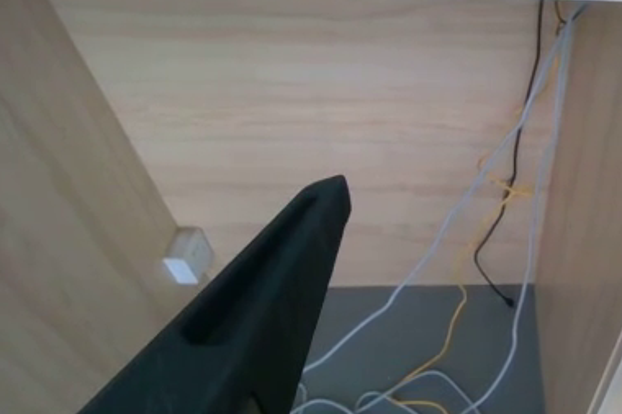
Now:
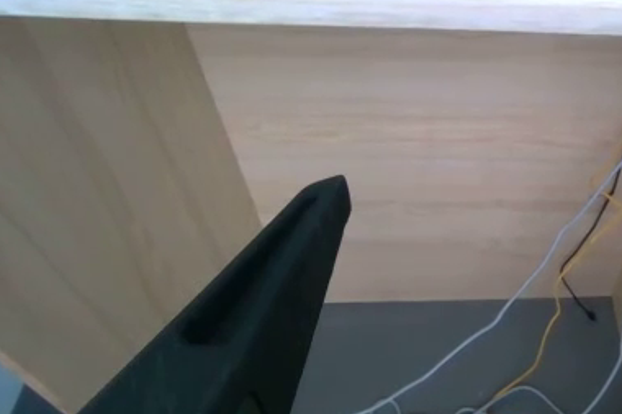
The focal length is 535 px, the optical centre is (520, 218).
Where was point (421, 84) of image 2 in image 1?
[297, 66]
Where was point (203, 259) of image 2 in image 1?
[79, 234]
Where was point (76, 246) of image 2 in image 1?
out of view
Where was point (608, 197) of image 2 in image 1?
[500, 181]
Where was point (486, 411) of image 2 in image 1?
[391, 395]
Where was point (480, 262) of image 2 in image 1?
[393, 247]
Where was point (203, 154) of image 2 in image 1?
[80, 132]
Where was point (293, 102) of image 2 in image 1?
[175, 83]
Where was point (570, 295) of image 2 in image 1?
[486, 282]
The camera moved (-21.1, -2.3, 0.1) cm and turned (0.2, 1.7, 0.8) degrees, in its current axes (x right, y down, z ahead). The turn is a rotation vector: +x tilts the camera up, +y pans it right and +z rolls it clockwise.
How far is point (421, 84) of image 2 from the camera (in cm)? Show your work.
In image 1: (297, 66)
Lens distortion: small
Without the rotation = (297, 66) rotated by (-0.2, -1.7, -0.8) degrees = (276, 69)
Disparity in x = 276 - 421 = -145 px
Pixels from centre = 276 - 520 = -244 px
Depth = (focal length * move right - pixels from centre * move ahead) / disparity = (535 * (-21.1) - (-244) * 0.1) / (-145) = (-11288.5 - (-24.4)) / (-145) = -11264.1 / (-145) = 77.7 cm
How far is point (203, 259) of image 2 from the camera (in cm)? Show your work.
In image 1: (79, 234)
Lens distortion: too large to triangulate
Depth ≈ 72.1 cm
